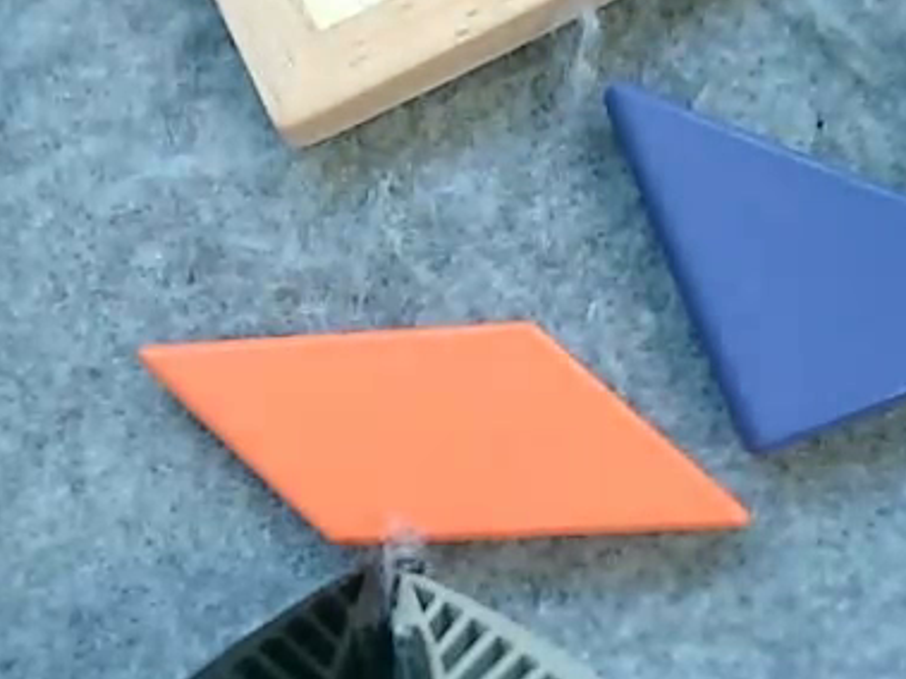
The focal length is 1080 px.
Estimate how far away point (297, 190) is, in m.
0.139
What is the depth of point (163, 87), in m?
0.142
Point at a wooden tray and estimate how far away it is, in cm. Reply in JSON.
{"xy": [479, 5], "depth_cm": 12.8}
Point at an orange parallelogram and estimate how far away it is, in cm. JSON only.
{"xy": [443, 431], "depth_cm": 12.6}
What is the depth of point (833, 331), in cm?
12.2
